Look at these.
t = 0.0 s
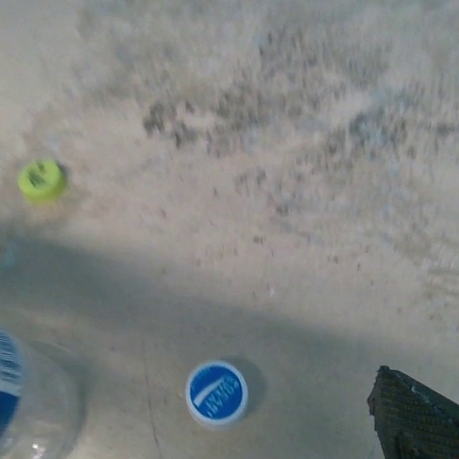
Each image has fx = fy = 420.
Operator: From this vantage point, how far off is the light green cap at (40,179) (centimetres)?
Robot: 28
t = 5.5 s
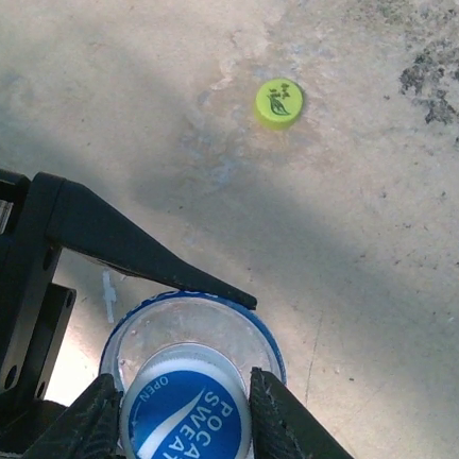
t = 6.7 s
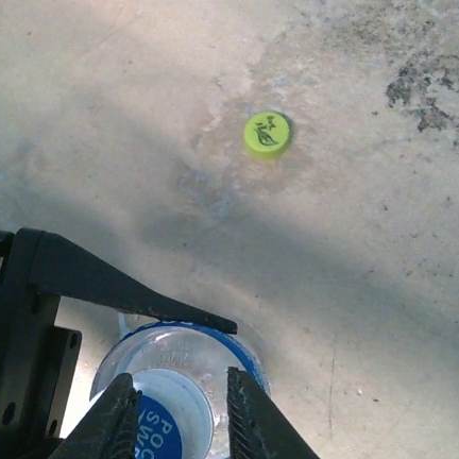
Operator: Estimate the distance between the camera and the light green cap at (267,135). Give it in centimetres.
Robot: 27
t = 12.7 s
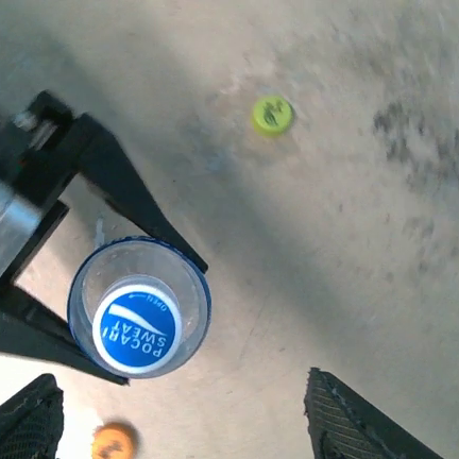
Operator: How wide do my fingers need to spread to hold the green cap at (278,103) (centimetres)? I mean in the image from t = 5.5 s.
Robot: 3
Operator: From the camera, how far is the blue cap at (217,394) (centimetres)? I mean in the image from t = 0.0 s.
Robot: 19
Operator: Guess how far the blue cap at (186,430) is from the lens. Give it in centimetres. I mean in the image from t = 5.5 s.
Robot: 9
